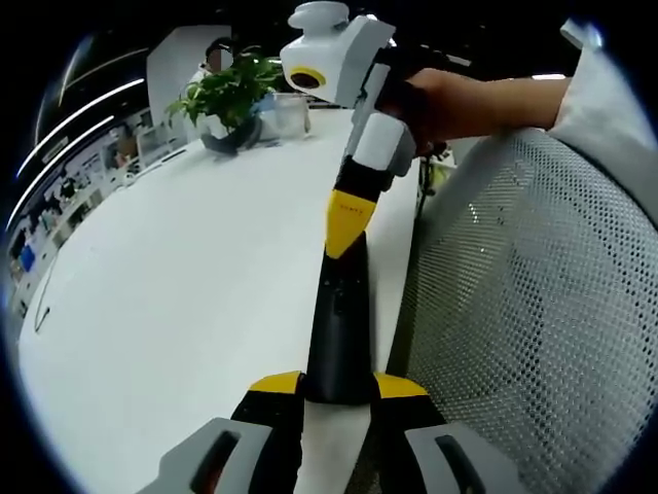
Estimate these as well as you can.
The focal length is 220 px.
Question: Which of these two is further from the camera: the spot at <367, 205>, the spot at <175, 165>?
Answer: spot at <175, 165>

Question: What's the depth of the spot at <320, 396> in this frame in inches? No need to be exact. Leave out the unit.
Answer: 4

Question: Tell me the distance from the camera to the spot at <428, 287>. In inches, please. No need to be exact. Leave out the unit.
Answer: 7

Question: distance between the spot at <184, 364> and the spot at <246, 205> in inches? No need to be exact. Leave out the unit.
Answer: 9

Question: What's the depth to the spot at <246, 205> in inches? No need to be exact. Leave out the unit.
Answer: 11

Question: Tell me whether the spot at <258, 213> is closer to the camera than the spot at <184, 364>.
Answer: no

